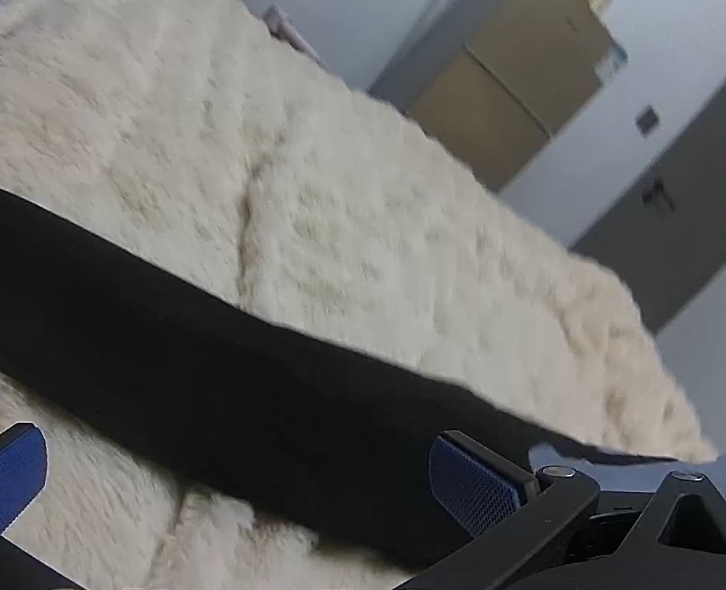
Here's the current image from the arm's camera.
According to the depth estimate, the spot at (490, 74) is 143.8 cm from the camera.
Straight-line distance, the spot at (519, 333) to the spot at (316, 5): 132.7 cm.
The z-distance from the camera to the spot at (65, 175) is 28.6 cm.
